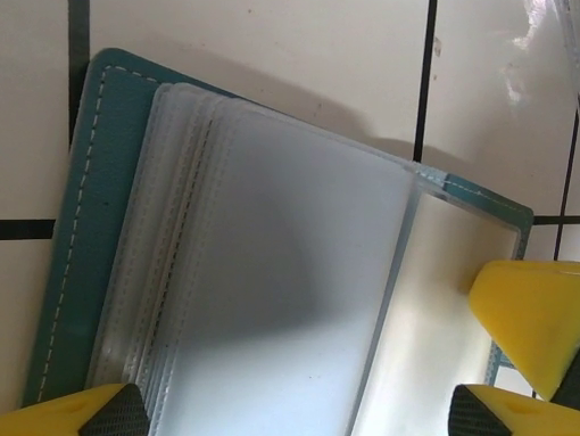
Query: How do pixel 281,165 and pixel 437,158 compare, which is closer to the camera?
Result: Pixel 281,165, by the look of it.
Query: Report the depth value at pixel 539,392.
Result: I'd say 113mm.
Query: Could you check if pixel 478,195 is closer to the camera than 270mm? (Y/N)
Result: Y
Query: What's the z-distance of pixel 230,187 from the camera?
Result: Around 93mm.
